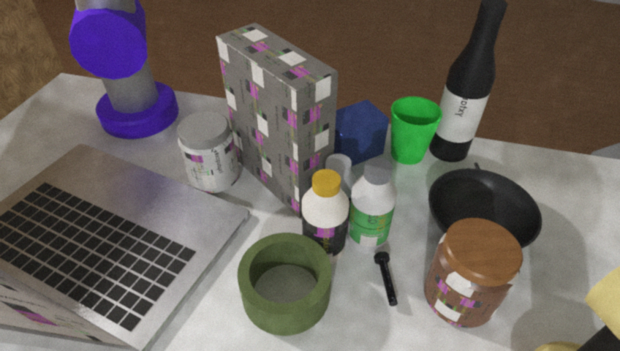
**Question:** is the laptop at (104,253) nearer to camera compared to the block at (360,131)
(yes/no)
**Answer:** Yes

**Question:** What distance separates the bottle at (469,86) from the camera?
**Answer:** 538 mm

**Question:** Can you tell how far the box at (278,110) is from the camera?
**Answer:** 455 mm

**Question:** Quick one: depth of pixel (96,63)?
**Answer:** 574 mm

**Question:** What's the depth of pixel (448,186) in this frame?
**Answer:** 564 mm

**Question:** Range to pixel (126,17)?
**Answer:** 553 mm

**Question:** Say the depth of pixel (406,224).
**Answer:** 546 mm

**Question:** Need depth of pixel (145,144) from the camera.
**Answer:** 660 mm

